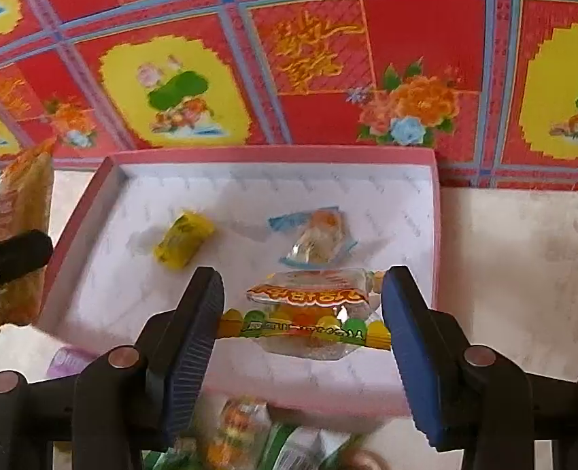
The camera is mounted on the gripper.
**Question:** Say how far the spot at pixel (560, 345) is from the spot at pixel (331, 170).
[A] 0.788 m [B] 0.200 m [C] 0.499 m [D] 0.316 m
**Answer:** B

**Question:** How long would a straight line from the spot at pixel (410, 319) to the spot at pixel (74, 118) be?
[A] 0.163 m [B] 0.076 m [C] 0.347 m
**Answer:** C

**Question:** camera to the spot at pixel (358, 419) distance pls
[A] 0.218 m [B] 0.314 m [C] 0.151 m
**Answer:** A

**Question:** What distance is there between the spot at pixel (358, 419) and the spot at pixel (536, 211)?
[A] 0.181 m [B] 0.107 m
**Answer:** A

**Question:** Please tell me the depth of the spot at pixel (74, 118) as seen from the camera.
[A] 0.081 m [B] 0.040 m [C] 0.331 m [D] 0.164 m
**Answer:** C

